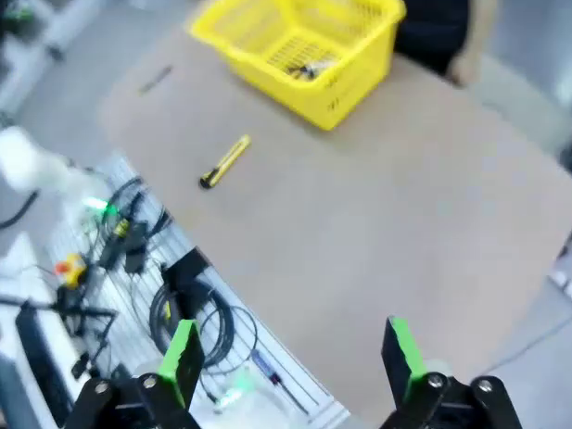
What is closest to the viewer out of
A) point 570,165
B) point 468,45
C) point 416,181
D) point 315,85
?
point 315,85

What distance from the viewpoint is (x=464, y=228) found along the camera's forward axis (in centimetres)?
52.0

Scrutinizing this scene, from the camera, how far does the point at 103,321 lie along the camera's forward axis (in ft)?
2.755

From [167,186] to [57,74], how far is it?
3.228 metres

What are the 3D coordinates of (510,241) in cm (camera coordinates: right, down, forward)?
(38.4, 4.3, 48.8)

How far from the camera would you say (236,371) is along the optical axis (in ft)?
2.269

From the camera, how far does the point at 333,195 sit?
606 millimetres

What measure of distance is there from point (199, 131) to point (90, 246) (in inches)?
19.91

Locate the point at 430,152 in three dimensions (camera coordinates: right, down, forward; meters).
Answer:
(0.265, -0.116, 0.576)

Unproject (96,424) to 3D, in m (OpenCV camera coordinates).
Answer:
(-0.055, 0.060, 0.073)

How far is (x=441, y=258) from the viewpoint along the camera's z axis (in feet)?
1.697

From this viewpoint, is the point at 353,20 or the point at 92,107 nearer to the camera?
the point at 353,20

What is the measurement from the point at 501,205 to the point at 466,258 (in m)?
0.118

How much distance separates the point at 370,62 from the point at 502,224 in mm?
366

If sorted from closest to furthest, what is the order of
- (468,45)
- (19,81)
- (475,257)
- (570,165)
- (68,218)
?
(475,257) < (468,45) < (68,218) < (570,165) < (19,81)

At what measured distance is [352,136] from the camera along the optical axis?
0.630m

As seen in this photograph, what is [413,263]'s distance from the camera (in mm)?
529

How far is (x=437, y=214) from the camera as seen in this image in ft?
1.774

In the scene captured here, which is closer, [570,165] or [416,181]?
[416,181]

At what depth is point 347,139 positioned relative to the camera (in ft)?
2.071

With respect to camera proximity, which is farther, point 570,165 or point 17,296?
point 570,165

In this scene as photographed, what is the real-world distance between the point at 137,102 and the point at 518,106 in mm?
1765

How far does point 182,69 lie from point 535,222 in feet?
2.991
